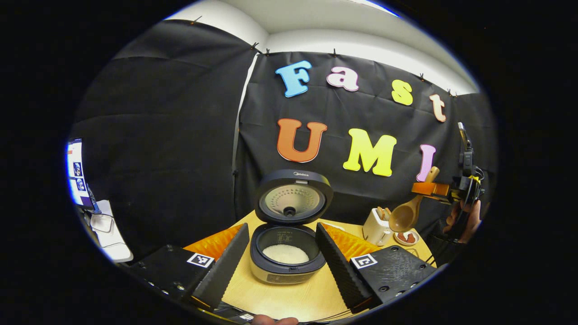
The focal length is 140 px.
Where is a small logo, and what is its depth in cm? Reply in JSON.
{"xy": [199, 260], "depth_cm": 5.9}
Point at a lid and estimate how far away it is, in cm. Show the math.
Location: (294, 197)
Endpoints: (256, 195), (331, 199)
Span in the image = sqrt((331 - 256)**2 + (199 - 195)**2) = 75 px
Physical span ~ 20.9 cm
Distance = focal length * physical span / span in the image = 140 * 20.9 / 75 = 39.0 cm
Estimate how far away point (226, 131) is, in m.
0.868
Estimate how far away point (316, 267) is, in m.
0.270
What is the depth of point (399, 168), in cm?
72.0
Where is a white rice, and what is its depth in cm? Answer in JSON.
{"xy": [287, 254], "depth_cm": 41.9}
